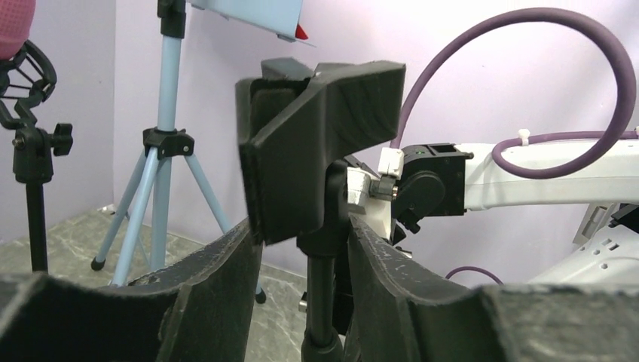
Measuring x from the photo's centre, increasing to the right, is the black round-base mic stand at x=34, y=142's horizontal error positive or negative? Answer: negative
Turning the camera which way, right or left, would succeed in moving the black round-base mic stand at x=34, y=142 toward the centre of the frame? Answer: left
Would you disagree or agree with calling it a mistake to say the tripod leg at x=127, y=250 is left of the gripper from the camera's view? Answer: disagree
